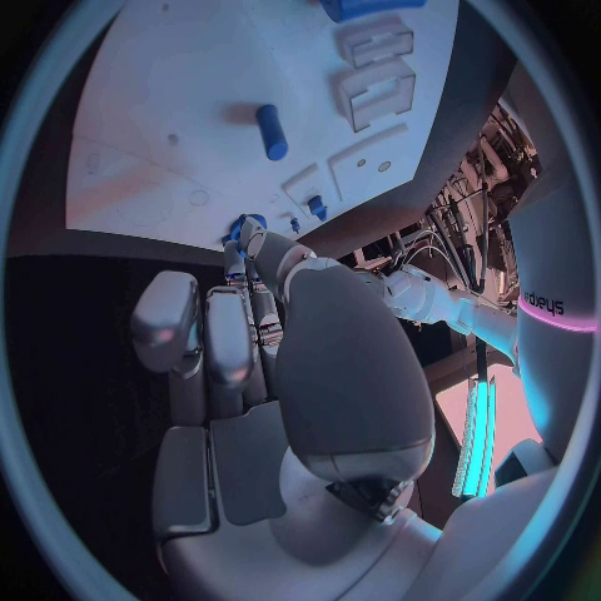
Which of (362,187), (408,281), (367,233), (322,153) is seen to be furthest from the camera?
(367,233)

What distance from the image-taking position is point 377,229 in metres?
0.52

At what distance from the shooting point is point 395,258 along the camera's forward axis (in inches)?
56.01

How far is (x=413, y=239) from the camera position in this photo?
117.6 centimetres

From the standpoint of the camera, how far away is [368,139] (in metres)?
0.16

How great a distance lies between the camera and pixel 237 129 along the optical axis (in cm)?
10.5

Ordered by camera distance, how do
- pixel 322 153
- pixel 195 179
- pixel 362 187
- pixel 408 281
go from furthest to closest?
pixel 408 281
pixel 362 187
pixel 322 153
pixel 195 179

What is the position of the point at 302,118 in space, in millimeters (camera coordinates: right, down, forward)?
(6, -133, 119)

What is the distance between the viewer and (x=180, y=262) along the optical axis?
0.26 meters

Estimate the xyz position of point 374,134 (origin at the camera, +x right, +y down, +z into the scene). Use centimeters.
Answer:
(9.5, -16.1, 15.2)

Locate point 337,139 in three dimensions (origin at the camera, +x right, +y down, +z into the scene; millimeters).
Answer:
(46, -145, 153)

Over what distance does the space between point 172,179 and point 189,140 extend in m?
0.04

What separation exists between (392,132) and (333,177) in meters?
0.10

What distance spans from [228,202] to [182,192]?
0.06 meters

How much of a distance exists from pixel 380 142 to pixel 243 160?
0.16 metres

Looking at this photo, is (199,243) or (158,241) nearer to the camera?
(158,241)

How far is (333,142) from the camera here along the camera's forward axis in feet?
0.51

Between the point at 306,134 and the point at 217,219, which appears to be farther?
the point at 217,219

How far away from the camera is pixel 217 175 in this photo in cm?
14.2

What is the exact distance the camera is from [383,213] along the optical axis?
41.2cm

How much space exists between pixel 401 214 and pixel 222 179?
0.54 metres

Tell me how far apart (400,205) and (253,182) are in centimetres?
41.9

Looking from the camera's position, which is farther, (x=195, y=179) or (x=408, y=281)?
(x=408, y=281)
